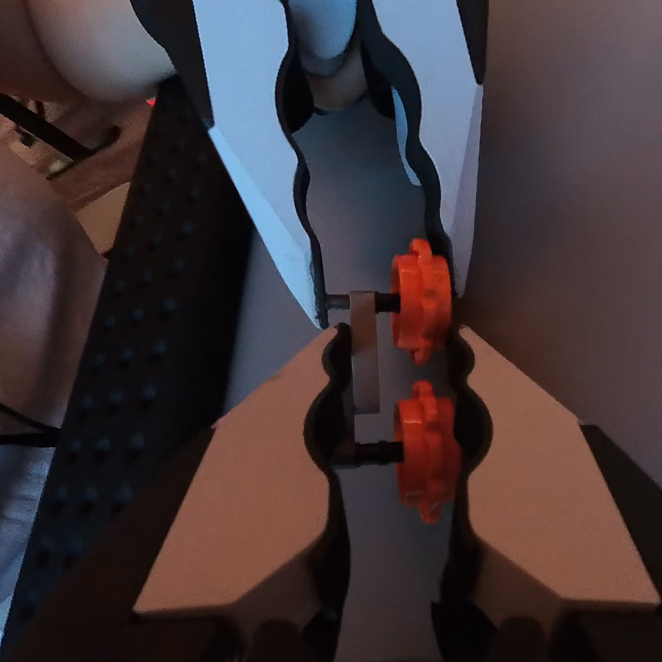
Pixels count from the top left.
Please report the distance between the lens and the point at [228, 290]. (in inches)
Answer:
The z-distance from the camera to the point at [228, 290] is 9.3 inches.
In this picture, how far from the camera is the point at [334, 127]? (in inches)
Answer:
The point at [334, 127] has a depth from the camera of 9.8 inches.
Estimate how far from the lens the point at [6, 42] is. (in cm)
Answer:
The point at [6, 42] is at a depth of 36.1 centimeters.
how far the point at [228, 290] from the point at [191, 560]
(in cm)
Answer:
The point at [191, 560] lies at a distance from the point at [228, 290] of about 17.5 centimeters.
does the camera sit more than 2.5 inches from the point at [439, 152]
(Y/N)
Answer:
Y
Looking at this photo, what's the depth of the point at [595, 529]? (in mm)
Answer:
The distance between the lens and the point at [595, 529] is 65 millimeters.
